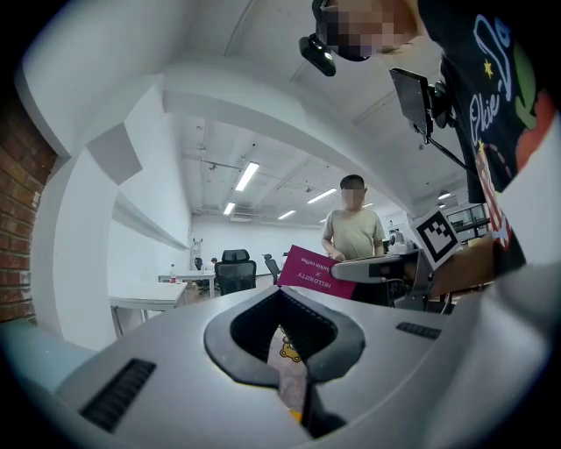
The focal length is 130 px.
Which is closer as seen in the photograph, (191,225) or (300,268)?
(300,268)

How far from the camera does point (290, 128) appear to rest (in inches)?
42.05

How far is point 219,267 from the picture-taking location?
4.711ft

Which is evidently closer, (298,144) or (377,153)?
(298,144)

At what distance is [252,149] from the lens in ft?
8.985

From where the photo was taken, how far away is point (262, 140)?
254.3 cm

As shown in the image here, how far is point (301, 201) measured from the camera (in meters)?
5.317

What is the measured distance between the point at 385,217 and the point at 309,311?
6.525 meters

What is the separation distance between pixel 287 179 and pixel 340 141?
98.99 inches

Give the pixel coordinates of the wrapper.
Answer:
(290, 364)

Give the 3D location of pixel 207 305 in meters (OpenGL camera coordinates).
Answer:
(-0.047, -0.055, -0.071)

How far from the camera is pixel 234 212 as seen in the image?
5271 mm

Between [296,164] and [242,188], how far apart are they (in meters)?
1.639

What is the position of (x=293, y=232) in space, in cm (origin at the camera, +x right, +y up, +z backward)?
(57.3, -55.3, -579.9)

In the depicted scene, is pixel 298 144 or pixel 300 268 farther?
pixel 298 144

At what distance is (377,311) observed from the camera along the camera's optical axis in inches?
2.22

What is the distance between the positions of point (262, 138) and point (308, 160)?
134.4cm

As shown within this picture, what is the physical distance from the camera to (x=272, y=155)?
118.45 inches
